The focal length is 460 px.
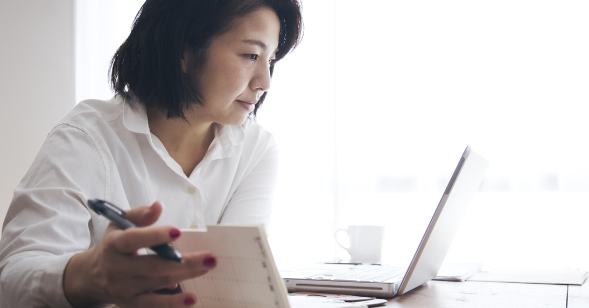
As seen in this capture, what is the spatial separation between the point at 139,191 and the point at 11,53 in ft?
7.14

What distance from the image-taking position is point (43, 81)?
8.65 ft

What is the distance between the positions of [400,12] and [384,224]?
0.99 meters

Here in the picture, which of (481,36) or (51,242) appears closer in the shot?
(51,242)

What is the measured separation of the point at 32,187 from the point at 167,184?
31cm

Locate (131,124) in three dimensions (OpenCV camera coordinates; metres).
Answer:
(-0.34, -0.06, 0.95)

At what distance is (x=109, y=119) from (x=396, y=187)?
1428mm

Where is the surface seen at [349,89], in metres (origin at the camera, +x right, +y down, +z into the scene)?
(0.26, -0.31, 2.19)

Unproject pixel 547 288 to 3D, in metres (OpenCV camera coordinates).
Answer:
(0.47, 0.25, 0.83)

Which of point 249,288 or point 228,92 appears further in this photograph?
point 228,92

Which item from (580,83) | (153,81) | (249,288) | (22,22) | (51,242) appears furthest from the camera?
(22,22)

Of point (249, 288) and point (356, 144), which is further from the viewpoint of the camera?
point (356, 144)

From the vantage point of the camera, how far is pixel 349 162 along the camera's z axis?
2160 millimetres

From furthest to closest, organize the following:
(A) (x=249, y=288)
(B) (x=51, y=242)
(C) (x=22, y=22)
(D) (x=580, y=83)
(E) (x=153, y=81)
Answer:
(C) (x=22, y=22) > (D) (x=580, y=83) > (E) (x=153, y=81) > (B) (x=51, y=242) > (A) (x=249, y=288)

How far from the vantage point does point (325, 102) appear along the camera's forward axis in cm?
223

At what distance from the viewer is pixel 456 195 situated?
791 mm

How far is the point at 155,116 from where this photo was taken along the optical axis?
42.7 inches

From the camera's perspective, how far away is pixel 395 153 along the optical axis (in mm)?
2077

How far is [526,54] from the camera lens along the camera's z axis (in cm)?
191

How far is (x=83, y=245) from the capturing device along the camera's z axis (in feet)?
2.40

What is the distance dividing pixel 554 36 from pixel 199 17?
5.12 ft

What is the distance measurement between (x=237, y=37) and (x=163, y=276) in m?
0.72

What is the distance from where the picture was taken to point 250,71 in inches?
42.4
